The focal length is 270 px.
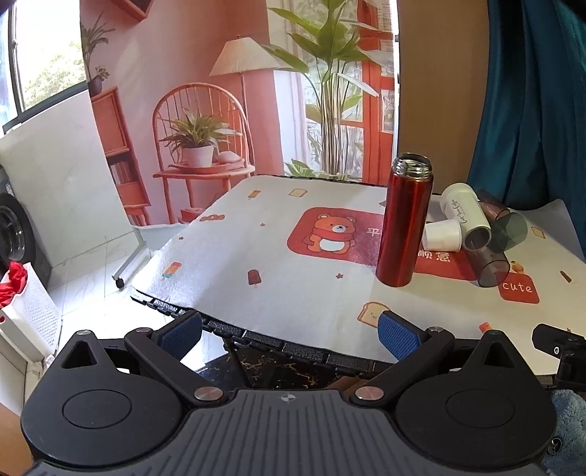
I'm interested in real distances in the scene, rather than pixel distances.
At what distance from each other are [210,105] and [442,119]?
0.767m

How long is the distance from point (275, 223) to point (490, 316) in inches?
17.22

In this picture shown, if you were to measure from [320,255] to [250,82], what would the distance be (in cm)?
66.9

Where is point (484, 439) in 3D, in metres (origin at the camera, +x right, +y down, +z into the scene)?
(0.041, 0.040, 0.036)

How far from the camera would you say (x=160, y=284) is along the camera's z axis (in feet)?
1.426

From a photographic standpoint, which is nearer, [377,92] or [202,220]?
[202,220]

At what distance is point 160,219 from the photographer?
118.6 centimetres

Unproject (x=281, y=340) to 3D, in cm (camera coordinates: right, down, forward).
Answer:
(-1.4, 11.9, 33.9)

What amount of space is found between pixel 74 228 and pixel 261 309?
168.1 centimetres

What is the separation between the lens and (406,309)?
0.356 meters

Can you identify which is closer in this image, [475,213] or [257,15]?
[475,213]

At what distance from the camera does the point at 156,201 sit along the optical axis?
113.4cm

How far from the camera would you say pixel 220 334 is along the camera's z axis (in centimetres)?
35.8

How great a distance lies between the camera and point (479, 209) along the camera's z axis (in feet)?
1.381

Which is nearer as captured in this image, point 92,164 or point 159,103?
point 159,103

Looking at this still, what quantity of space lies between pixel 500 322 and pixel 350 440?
40.2 centimetres

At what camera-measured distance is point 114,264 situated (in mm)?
1269

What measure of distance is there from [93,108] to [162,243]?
2.632 feet

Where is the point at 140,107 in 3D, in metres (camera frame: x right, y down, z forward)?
(-0.641, -0.594, 0.903)

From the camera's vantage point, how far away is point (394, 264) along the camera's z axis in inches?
14.82

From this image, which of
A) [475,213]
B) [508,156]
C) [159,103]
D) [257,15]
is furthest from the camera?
[159,103]

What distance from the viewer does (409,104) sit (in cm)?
66.2

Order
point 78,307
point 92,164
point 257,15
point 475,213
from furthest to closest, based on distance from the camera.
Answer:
point 92,164 → point 78,307 → point 257,15 → point 475,213
